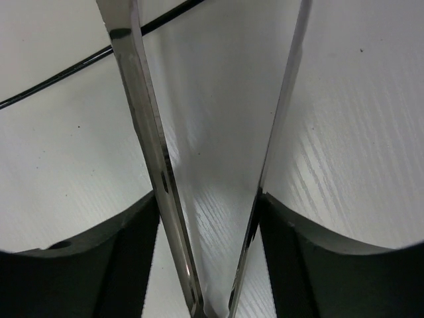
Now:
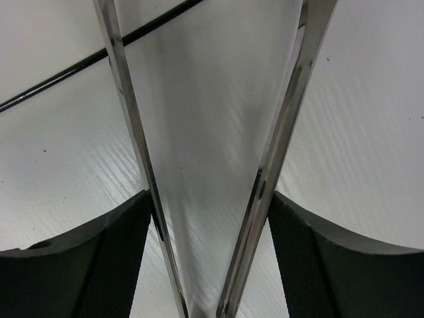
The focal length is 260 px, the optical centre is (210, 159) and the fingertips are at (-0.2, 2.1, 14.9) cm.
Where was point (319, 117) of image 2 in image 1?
[346, 114]
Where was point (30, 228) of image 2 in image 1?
[64, 196]
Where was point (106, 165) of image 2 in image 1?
[129, 143]
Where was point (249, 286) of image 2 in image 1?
[256, 278]
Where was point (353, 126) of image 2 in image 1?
[385, 126]
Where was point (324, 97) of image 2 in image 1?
[354, 92]
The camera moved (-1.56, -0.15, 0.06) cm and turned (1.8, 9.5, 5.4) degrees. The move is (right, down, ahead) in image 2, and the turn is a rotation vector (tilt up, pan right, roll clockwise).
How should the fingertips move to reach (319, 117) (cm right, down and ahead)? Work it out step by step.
Match in image 1: (346, 114)
Lens distortion: small
Without the rotation = (346, 114) rotated by (-1.8, -9.5, -5.4) degrees = (291, 115)
Shift in x = 291 - 319 = -28 px
Pixels from centre = 291 - 210 = 81 px
Depth = (focal length · move right - pixels from centre · move ahead) / shift = (260 · (-1.56) - 81 · 0.06) / (-28) = (-405.6 - 4.86) / (-28) = -410.46 / (-28) = 14.7 cm
Right of the camera = (x - centre x) · depth / focal length = (319 - 210) · 14.7 / 260 = 6.2 cm
Down from the camera = (y - centre y) · depth / focal length = (117 - 159) · 14.7 / 260 = -2.4 cm
From the fingertips = (right, down, depth) - fingertips = (6.2, -2.4, 14.7) - (-0.2, 2.1, 14.9) = (6.4, -4.5, -0.2) cm
Would the fingertips close on that exact spot? no
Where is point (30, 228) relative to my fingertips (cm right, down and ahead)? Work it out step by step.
Match in image 1: (64, 196)
Lens distortion: small
Without the rotation = (64, 196) rotated by (-1.8, -9.5, -5.4) degrees = (5, 227)
Shift in x = 5 - 30 = -25 px
Pixels from centre = 5 - 210 = -205 px
Depth = (focal length · move right - pixels from centre · move ahead) / shift = (260 · (-1.56) - (-205) · 0.06) / (-25) = (-405.6 - (-12.3)) / (-25) = -393.3 / (-25) = 15.7 cm
Right of the camera ≈ -11.0 cm
Down from the camera ≈ 4.3 cm
From the fingertips = (right, down, depth) - fingertips = (-11.0, 4.3, 15.7) - (-0.2, 2.1, 14.9) = (-10.8, 2.2, 0.8) cm
Would the fingertips close on that exact spot? no
